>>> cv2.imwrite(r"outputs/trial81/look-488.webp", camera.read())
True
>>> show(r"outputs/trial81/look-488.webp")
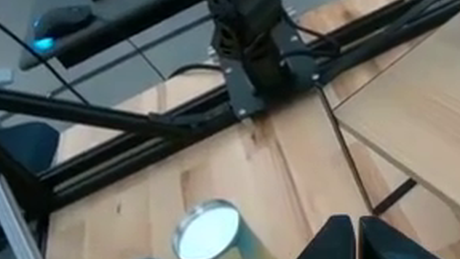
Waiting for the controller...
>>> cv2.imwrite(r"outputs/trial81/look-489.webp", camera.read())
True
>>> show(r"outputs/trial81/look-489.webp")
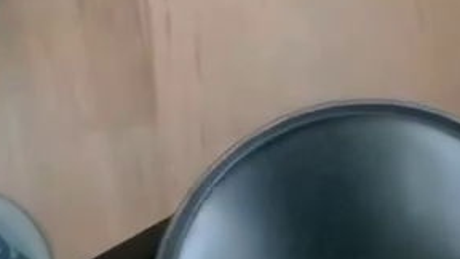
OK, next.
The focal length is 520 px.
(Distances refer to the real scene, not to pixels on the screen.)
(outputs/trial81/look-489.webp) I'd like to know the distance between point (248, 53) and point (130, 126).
4.7 centimetres

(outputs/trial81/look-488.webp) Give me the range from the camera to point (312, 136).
63.6 centimetres

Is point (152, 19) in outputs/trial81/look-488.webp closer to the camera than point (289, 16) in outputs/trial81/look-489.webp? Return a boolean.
false

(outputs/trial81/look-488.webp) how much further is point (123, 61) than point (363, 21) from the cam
186.8 centimetres

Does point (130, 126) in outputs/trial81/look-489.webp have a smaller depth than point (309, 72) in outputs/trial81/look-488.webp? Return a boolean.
true

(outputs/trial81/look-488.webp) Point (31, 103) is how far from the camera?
64.9 centimetres

